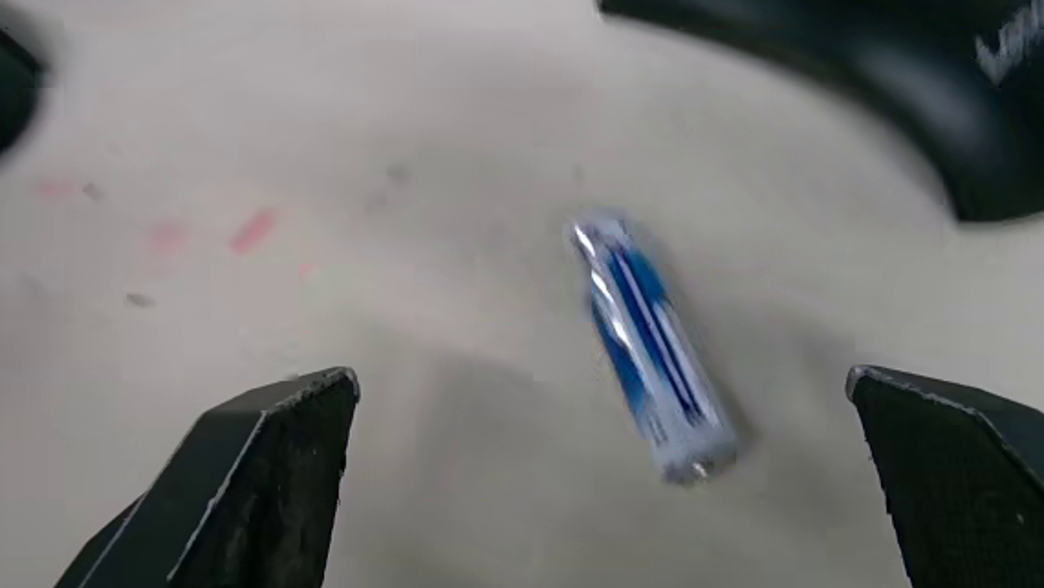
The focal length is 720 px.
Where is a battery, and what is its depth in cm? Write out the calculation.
Position in the image: (654, 347)
Edge pixels: (612, 364), (683, 330)
Apparent size = √((683 - 612)² + (364 - 330)²) = 79 px
Real size ≈ 1.4 cm
Depth = focal length · real size / apparent size = 720 · 1.4 / 79 = 12.8 cm
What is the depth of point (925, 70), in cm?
13.8
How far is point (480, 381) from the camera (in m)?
0.128
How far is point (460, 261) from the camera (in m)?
0.142
